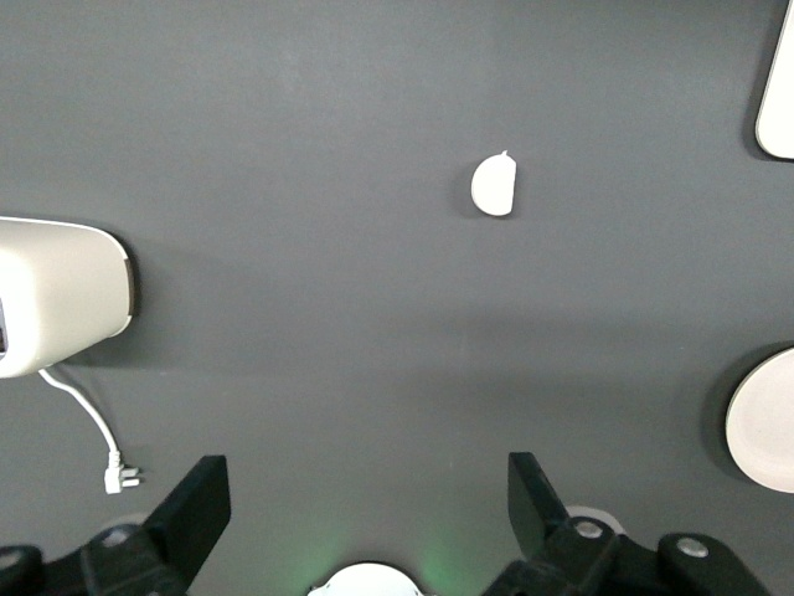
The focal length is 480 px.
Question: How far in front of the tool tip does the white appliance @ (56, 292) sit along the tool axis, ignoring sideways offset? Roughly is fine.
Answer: 29 centimeters

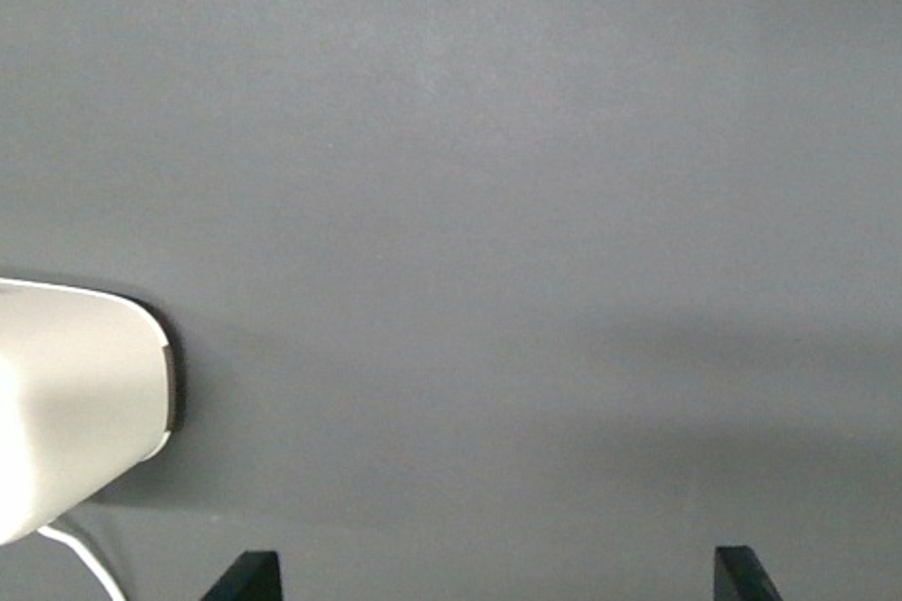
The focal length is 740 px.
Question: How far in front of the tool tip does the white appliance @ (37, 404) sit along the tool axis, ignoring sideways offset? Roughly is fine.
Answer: 26 centimeters

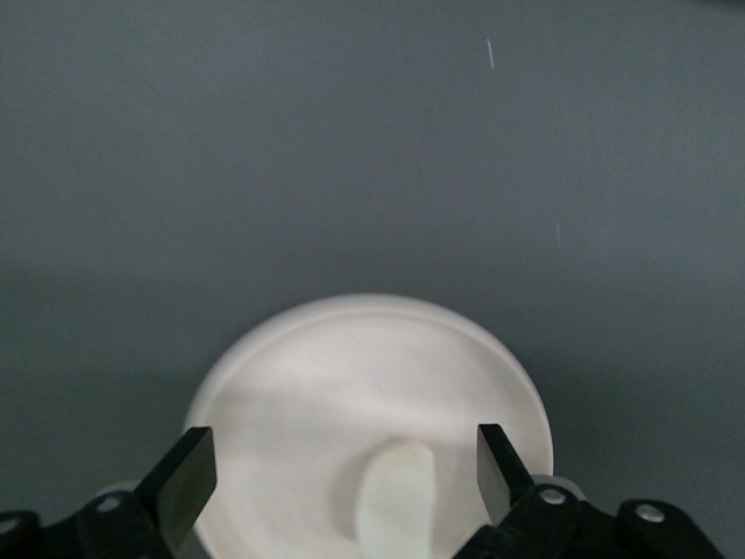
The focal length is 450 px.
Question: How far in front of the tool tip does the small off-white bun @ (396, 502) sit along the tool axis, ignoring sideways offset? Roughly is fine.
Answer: 10 centimeters

